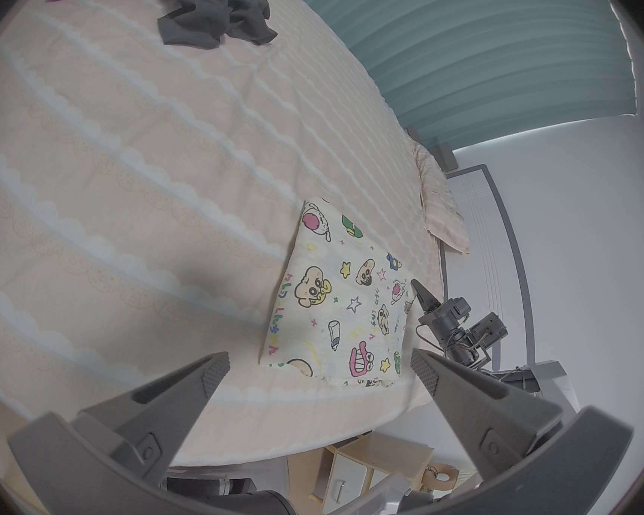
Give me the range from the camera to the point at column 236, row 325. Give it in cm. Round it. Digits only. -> 16
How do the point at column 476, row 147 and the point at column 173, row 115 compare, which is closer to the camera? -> point at column 173, row 115
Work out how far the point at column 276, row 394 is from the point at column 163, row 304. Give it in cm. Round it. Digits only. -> 14
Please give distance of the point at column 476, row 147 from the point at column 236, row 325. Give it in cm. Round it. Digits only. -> 193
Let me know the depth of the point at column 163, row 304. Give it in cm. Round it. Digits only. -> 12
